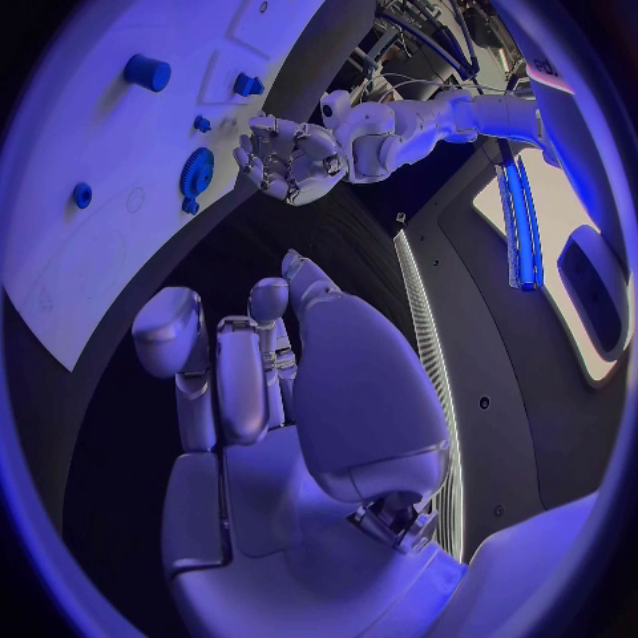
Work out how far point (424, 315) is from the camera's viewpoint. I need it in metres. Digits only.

1.69

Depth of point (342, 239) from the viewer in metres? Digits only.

1.56

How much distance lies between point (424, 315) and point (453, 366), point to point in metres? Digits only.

0.59

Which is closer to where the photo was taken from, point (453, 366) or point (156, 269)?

point (156, 269)

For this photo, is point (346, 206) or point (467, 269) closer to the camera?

point (467, 269)

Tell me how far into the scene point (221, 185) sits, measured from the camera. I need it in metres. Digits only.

0.28

